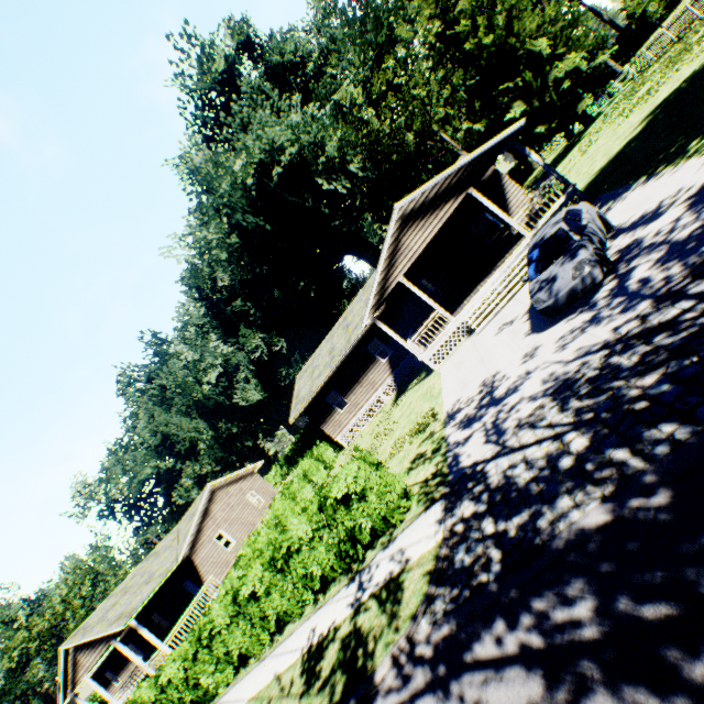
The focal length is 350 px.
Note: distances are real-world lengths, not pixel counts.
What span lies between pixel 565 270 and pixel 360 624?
31.8ft

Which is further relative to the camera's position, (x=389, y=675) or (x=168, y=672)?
(x=168, y=672)

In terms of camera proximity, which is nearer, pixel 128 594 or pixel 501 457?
pixel 501 457

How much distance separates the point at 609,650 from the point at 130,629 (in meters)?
37.8

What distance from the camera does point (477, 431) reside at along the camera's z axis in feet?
30.6

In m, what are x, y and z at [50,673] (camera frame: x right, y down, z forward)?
(-59.03, 62.90, 68.81)

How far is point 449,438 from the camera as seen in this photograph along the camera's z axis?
35.1ft

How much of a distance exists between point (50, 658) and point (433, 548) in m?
106

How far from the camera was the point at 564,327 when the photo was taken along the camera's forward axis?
9172mm

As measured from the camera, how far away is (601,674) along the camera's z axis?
11.1 ft

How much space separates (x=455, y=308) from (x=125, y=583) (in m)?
29.5

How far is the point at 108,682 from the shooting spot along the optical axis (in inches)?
1220

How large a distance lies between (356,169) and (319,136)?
4.85m

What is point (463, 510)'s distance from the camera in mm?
7230

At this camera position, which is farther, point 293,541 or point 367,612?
point 293,541

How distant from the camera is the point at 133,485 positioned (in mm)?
72375

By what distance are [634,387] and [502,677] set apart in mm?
4423

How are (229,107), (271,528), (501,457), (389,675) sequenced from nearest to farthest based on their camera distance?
(389,675), (501,457), (271,528), (229,107)

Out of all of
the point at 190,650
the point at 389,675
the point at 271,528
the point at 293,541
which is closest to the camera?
the point at 389,675

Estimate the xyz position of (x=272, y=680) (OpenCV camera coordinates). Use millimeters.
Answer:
(-2131, 8774, 9406)

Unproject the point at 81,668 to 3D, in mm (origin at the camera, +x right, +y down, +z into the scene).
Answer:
(-17214, 20159, 22438)

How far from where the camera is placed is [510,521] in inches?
230

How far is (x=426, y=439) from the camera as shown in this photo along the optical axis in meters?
12.4
